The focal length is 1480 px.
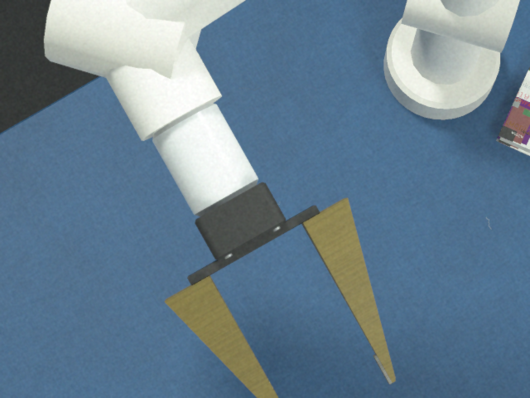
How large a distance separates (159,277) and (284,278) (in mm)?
107

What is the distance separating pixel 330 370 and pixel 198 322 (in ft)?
1.13

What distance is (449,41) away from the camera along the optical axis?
119.3 cm

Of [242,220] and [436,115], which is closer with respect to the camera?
[242,220]

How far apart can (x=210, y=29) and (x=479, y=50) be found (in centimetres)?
24.8

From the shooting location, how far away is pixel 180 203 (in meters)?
1.28

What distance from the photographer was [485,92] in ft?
4.21

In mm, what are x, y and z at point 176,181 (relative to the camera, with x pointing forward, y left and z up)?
(926, 55, 11)

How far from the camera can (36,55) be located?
1.77m

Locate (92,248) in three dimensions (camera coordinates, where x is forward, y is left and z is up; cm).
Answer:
(127.1, 14.8, -4.2)

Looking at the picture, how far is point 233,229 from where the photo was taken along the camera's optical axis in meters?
0.91

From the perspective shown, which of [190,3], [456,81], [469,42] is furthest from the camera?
[456,81]

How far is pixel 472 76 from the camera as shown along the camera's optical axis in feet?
4.21

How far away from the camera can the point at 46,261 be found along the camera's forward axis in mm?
1267

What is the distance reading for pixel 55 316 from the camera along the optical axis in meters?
1.25

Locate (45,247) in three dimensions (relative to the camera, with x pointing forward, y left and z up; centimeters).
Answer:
(127.0, 18.8, -4.1)

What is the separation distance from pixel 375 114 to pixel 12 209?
32.7 centimetres

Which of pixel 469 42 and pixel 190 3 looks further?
pixel 469 42

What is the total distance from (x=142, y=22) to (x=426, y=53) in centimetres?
40.4

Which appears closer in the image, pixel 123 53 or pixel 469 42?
pixel 123 53

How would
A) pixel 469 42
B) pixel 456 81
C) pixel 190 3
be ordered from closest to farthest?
pixel 190 3 → pixel 469 42 → pixel 456 81

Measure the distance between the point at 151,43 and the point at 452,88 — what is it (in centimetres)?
45.0

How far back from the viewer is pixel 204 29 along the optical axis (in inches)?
52.42
